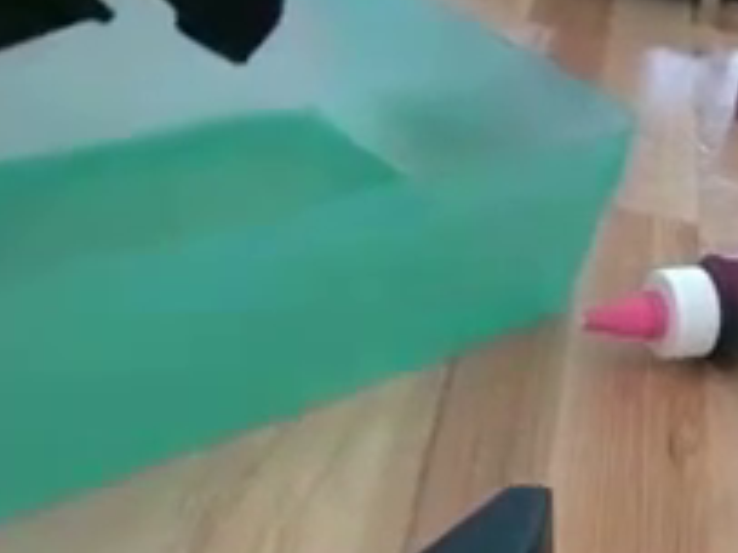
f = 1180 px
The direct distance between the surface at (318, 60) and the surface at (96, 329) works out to 23 centimetres.
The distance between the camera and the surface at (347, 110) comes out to 48 centimetres.
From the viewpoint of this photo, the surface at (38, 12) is 36 centimetres away.
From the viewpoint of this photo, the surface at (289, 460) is 32 centimetres away.
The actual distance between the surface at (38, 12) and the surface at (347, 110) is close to 15 centimetres.
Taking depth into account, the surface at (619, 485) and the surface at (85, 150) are 24 centimetres apart.
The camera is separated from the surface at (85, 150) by 46 centimetres.
